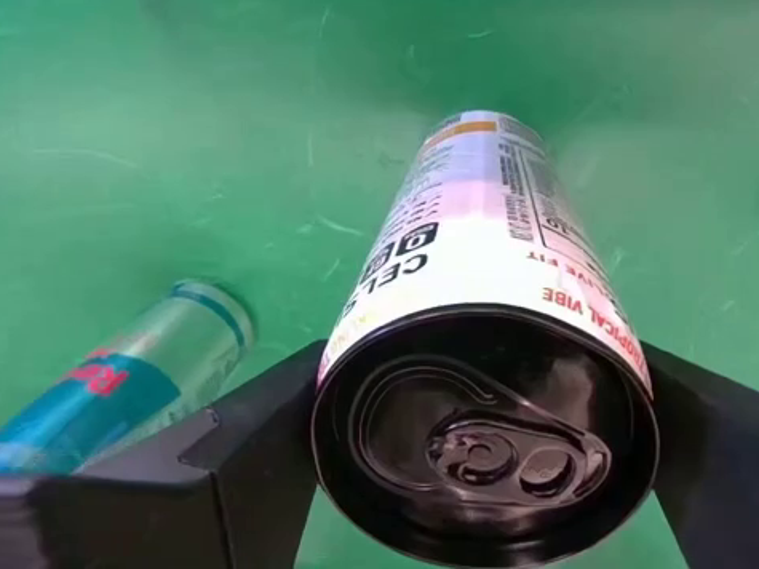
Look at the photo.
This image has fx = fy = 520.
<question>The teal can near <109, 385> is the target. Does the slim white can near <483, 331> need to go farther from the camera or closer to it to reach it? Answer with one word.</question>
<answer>Farther</answer>
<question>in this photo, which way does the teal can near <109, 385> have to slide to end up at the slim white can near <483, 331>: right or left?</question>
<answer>Right</answer>
